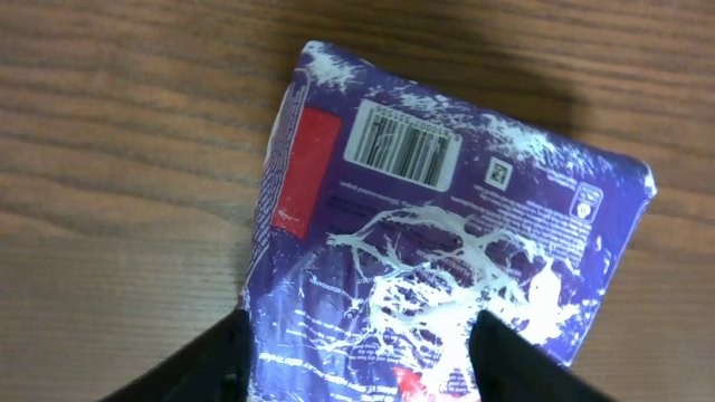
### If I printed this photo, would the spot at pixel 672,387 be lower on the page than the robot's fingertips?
Yes.

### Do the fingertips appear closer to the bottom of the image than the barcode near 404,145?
Yes.

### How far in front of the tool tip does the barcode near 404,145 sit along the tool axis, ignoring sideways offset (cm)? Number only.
2.9

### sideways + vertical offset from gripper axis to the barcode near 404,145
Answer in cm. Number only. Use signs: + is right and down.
(1.4, -4.1)

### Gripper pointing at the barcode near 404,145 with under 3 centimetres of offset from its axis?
No.

